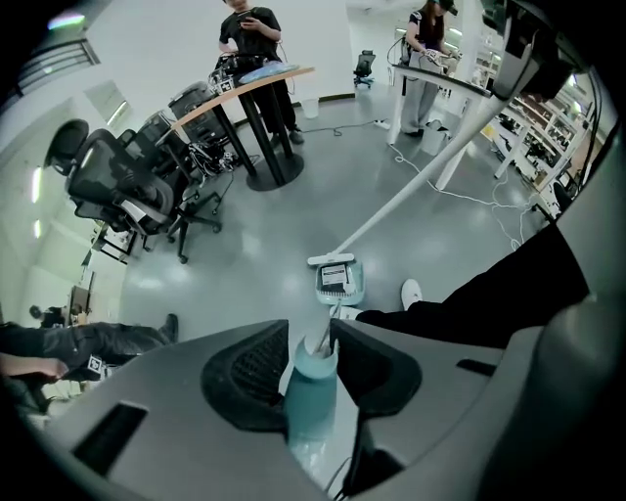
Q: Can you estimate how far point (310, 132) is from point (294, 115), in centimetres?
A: 30.0 centimetres or so.
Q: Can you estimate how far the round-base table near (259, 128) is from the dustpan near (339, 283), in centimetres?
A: 104.9 centimetres or so.
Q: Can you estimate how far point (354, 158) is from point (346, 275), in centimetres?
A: 107.6 centimetres or so.
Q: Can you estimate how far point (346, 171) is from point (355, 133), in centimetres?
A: 76.8 centimetres or so.
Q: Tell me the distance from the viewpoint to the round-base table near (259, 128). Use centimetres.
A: The camera is 74.6 centimetres from the round-base table near (259, 128).
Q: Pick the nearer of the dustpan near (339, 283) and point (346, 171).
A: the dustpan near (339, 283)
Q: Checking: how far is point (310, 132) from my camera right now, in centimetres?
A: Somewhere near 154.8 centimetres.
